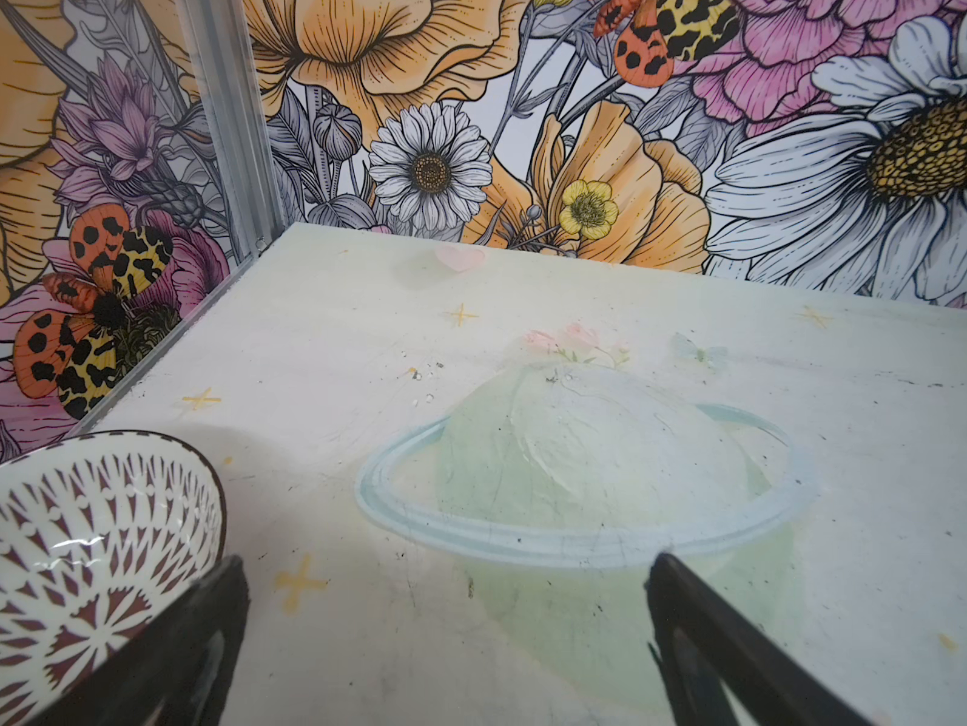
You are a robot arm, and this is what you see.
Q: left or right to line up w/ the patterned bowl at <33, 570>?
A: The patterned bowl at <33, 570>? left.
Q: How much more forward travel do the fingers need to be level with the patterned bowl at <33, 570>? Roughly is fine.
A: Approx. 2 inches.
